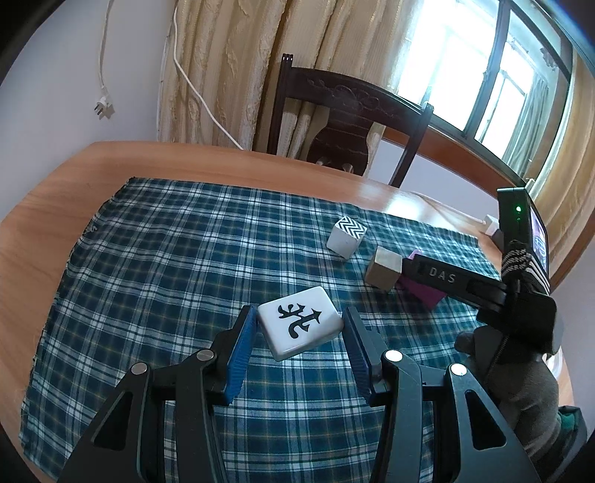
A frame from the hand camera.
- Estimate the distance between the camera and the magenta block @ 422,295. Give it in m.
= 0.220
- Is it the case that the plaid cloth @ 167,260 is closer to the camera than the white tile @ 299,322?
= no
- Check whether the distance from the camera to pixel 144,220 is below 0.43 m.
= yes
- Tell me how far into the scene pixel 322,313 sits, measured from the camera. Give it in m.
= 0.114
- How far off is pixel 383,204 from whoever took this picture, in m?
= 0.382
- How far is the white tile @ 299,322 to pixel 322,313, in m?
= 0.013
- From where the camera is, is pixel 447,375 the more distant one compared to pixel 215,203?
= no
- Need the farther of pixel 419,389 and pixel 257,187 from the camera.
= pixel 257,187
